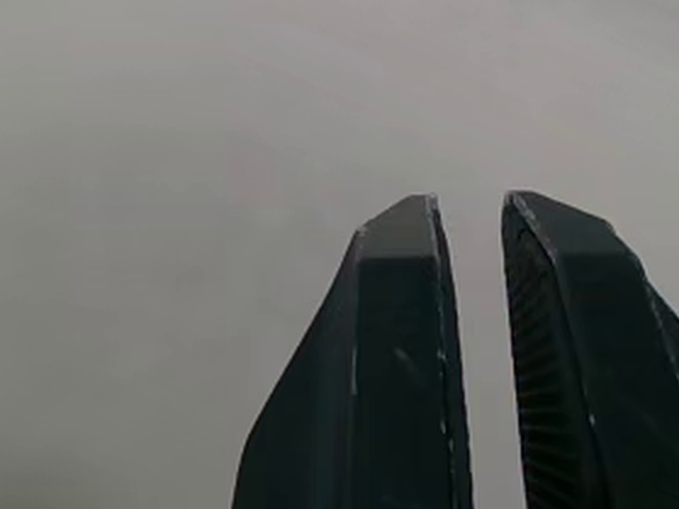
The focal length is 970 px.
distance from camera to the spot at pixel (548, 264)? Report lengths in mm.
79
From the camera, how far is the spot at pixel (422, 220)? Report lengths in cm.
8.9
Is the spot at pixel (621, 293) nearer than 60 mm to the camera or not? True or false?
false
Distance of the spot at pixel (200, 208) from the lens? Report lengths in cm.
18.1
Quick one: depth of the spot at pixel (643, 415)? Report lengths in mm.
66
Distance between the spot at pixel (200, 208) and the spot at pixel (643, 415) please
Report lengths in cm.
12.6
